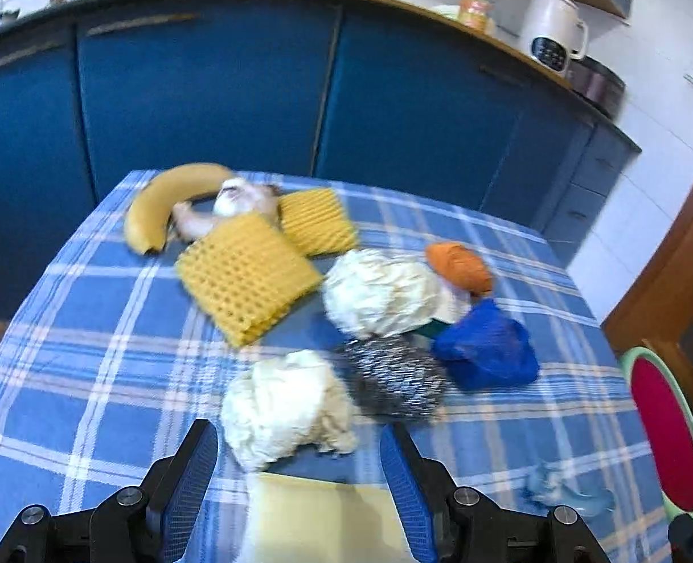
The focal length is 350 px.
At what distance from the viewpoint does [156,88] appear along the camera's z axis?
39.7 centimetres

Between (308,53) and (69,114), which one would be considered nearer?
(69,114)

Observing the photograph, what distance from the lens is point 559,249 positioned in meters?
1.210

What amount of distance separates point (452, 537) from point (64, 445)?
0.617ft

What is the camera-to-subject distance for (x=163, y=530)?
5.5 cm

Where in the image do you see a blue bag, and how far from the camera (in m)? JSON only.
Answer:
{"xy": [487, 346], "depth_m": 0.206}

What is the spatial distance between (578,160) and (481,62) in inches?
21.94

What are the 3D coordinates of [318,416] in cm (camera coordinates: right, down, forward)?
(-1.2, 5.9, 14.4)

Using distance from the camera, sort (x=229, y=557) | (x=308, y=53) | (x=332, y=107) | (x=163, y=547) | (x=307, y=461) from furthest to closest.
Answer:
(x=332, y=107), (x=308, y=53), (x=307, y=461), (x=229, y=557), (x=163, y=547)

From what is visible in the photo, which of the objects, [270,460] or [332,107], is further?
[332,107]

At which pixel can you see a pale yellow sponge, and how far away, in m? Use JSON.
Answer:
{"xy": [327, 534], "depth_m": 0.117}

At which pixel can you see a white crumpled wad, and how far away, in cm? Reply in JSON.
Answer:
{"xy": [287, 408], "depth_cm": 13.8}

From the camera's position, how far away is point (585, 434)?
0.691 feet

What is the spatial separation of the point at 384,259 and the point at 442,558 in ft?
0.505

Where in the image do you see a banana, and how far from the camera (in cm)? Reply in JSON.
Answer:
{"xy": [162, 203], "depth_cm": 26.4}

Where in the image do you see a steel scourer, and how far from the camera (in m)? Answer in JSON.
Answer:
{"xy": [396, 380], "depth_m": 0.172}

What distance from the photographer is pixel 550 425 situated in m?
0.210

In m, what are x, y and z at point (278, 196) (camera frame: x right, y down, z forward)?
(-0.064, -0.083, 0.328)

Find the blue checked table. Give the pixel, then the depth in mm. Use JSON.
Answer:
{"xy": [82, 403], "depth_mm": 147}

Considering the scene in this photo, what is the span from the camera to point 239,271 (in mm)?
217

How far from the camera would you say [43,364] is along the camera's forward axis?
0.508 ft

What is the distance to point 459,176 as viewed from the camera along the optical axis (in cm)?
75.9

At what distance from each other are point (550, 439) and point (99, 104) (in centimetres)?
63.8
